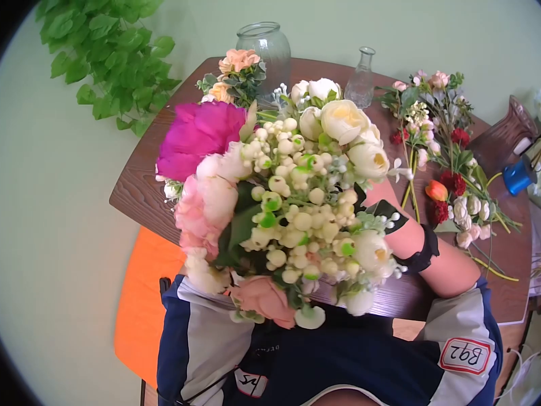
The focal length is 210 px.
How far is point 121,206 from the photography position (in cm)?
43.0

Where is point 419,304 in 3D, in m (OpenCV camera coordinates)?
(0.255, 0.180, 0.259)

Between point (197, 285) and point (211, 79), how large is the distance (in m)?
0.32

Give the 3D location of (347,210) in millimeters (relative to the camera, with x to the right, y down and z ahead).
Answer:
(48, 5, 124)

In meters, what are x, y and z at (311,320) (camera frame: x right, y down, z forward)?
(0.027, 0.083, 0.126)

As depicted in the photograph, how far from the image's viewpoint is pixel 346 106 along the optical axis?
0.401 feet

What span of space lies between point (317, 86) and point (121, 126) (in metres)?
0.63

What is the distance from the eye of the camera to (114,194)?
45.0 centimetres

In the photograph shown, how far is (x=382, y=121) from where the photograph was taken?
402 millimetres

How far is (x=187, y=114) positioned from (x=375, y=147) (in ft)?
0.51

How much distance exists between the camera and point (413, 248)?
20.6cm

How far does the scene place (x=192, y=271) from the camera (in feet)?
0.47

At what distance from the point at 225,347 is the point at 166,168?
226mm

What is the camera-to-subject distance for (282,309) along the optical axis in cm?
13.2

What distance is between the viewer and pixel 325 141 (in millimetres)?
143

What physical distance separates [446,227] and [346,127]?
12.65 inches

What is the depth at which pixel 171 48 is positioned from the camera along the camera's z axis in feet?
1.51
